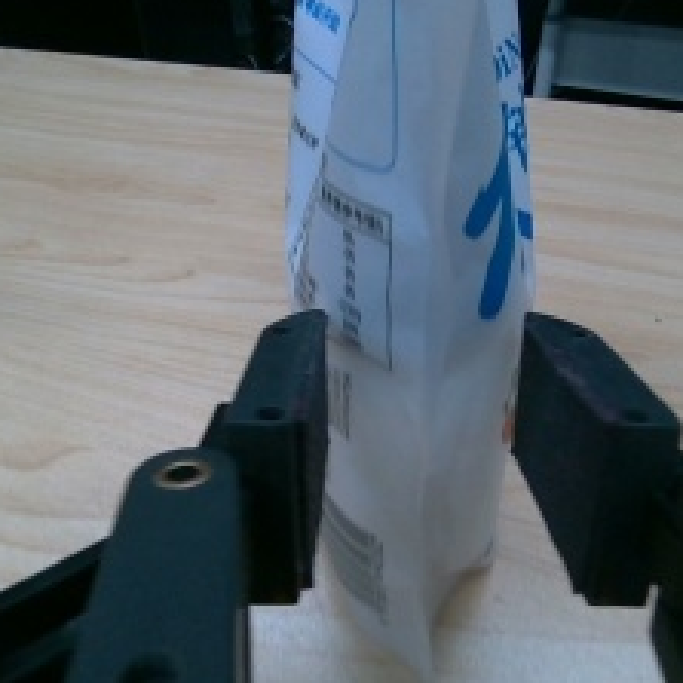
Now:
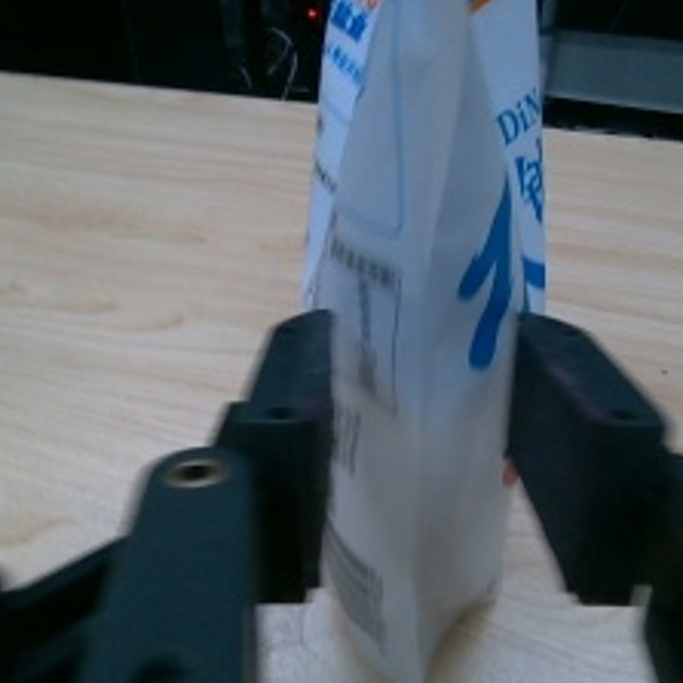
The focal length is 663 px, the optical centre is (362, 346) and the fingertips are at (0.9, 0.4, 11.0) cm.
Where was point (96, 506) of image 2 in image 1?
[111, 436]
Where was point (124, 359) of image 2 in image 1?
[136, 307]
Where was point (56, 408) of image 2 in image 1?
[72, 350]
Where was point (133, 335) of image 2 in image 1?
[145, 285]
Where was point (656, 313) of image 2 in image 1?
[651, 267]
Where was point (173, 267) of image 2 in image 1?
[183, 225]
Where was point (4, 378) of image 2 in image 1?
[23, 323]
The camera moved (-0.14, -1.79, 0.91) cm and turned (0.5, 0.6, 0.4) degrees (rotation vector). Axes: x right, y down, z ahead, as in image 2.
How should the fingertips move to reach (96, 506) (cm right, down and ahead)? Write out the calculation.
Match in image 1: (111, 436)
Lens distortion: small
Corrected for the turn = (111, 436) rotated by (-0.5, -0.6, -0.4) degrees = (103, 444)
Parallax in y = 444 - 506 = -62 px
Pixels from centre = 444 - 346 = 98 px
Depth = (focal length * move down - pixels from centre * move ahead) / parallax = (663 * (-1.79) - 98 * 0.91) / (-62) = (-1186.77 - 89.18) / (-62) = -1275.95 / (-62) = 20.6 cm
Right of the camera = (x - centre x) * depth / focal length = (96 - 362) * 20.6 / 663 = -8.3 cm
Down from the camera = (y - centre y) * depth / focal length = (506 - 346) * 20.6 / 663 = 5.0 cm
From the fingertips = (right, down, depth) - fingertips = (-8.3, 5.0, 20.6) - (0.9, 0.4, 11.0) = (-9.2, 4.6, 9.6) cm
Would closing now pinch that exact spot? no
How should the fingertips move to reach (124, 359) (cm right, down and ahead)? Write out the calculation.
Match in image 1: (136, 307)
Lens distortion: small
Corrected for the turn = (136, 307) rotated by (-0.5, -0.6, -0.4) degrees = (128, 314)
Parallax in y = 314 - 359 = -45 px
Pixels from centre = 314 - 346 = -32 px
Depth = (focal length * move down - pixels from centre * move ahead) / parallax = (663 * (-1.79) - (-32) * 0.91) / (-45) = (-1186.77 - (-29.12)) / (-45) = -1157.65 / (-45) = 25.7 cm
Right of the camera = (x - centre x) * depth / focal length = (124 - 362) * 25.7 / 663 = -9.2 cm
Down from the camera = (y - centre y) * depth / focal length = (359 - 346) * 25.7 / 663 = 0.5 cm
From the fingertips = (right, down, depth) - fingertips = (-9.2, 0.5, 25.7) - (0.9, 0.4, 11.0) = (-10.1, 0.1, 14.7) cm
Would closing now pinch that exact spot? no
